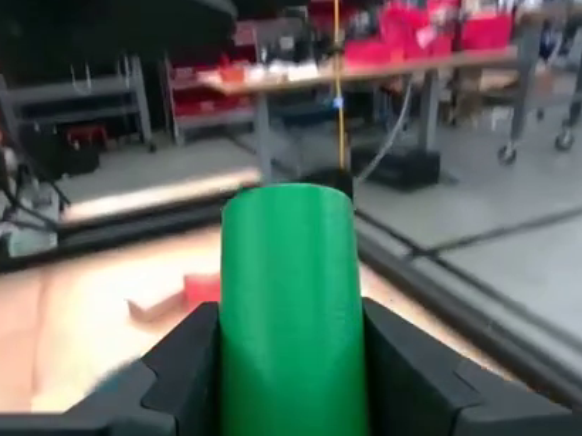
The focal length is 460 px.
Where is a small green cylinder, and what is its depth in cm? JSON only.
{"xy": [293, 418], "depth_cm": 7.6}
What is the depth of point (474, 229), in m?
2.267
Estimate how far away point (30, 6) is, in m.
0.143
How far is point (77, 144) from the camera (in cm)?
377.1
